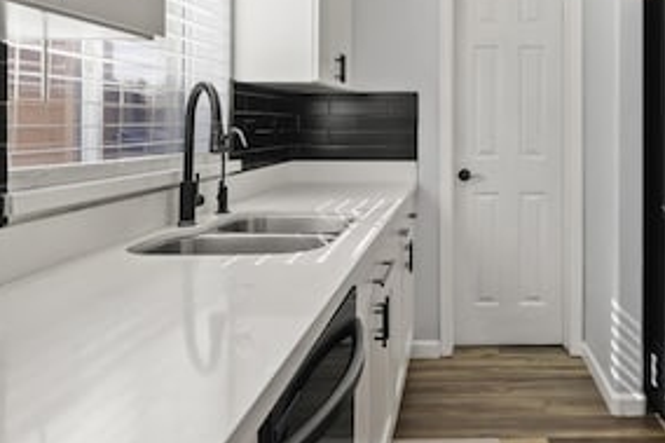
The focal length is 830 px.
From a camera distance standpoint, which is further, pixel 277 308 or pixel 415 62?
pixel 415 62

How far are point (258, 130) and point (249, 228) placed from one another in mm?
955

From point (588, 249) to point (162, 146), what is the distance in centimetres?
240

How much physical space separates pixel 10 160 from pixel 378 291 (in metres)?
1.05

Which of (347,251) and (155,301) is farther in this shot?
(347,251)

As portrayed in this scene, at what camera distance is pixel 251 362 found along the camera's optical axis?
111 cm

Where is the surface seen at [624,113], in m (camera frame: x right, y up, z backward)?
(1.23, 0.45, -3.35)

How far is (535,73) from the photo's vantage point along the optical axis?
4322 mm

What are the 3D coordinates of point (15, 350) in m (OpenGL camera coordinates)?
(-0.41, -0.16, -1.22)

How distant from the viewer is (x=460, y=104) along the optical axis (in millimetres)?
4390

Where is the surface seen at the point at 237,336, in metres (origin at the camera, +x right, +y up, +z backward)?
(-0.13, -0.16, -1.24)

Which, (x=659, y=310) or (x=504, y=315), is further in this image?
(x=504, y=315)

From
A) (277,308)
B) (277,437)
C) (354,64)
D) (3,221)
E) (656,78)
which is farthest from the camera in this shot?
(354,64)

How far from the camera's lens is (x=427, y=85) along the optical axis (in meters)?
4.28

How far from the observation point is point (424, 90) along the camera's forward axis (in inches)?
169

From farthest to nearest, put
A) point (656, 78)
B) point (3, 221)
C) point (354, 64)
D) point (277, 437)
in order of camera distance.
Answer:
point (354, 64) → point (656, 78) → point (3, 221) → point (277, 437)

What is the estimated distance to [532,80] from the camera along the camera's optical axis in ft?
14.2

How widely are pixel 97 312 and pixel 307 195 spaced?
2172mm

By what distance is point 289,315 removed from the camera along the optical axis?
53.3 inches

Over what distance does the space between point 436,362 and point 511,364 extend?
38 cm

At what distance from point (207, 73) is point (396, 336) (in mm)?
1165

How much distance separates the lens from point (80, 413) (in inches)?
37.6

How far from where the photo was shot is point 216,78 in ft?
10.2
